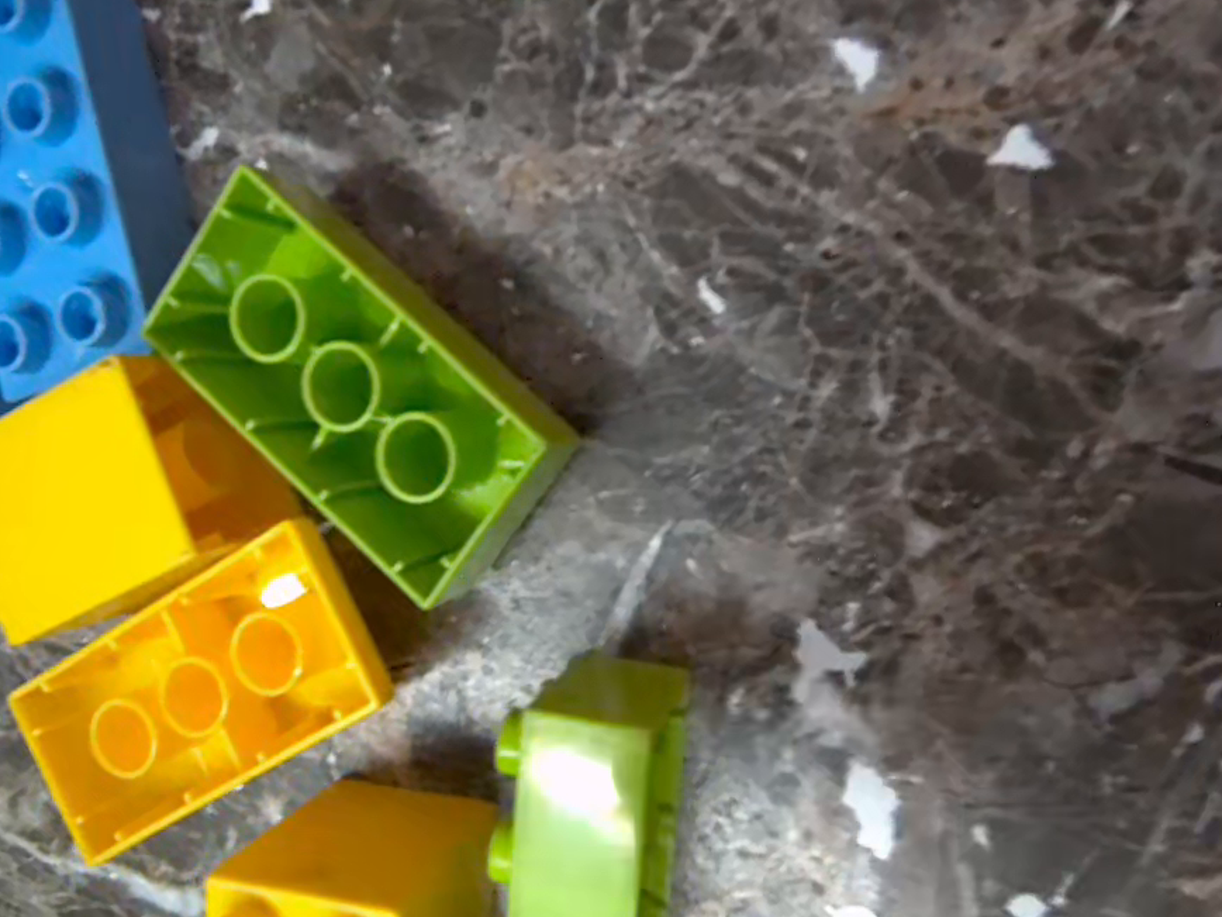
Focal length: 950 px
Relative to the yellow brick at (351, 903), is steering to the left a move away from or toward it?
toward
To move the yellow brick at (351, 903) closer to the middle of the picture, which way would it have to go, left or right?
right
